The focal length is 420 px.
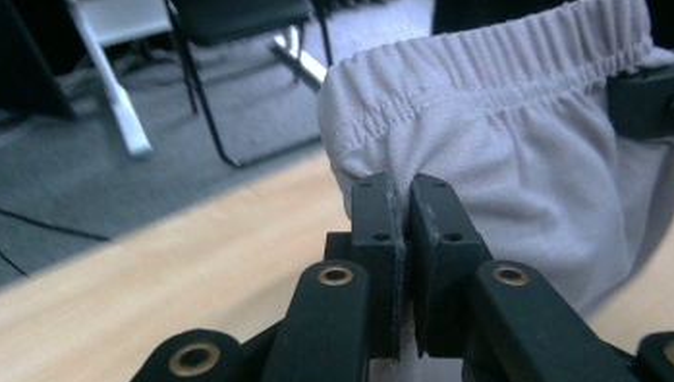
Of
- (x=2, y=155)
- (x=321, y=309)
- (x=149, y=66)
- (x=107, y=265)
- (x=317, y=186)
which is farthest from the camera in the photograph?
(x=149, y=66)

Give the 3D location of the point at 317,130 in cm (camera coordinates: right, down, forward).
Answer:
(-6.9, -22.8, 158.8)

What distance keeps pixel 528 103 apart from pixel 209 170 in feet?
4.635

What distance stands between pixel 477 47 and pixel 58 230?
4.870 ft

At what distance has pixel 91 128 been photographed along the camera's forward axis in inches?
66.86

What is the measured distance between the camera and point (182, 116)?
1716mm

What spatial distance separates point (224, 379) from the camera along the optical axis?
5.5 centimetres

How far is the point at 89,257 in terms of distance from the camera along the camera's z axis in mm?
377

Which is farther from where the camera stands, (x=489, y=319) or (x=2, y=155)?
(x=2, y=155)

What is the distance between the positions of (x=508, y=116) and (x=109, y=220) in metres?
1.410

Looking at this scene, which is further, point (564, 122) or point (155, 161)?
point (155, 161)

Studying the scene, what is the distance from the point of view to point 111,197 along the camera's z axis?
1401mm

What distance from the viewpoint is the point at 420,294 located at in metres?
0.084

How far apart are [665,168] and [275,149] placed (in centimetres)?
141.3

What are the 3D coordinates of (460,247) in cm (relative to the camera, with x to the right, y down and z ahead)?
(2.3, 1.0, 7.5)

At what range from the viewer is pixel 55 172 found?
4.963 ft

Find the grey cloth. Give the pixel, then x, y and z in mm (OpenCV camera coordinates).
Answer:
(518, 149), at (64, -15, 143)

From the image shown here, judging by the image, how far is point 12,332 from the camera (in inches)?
12.93
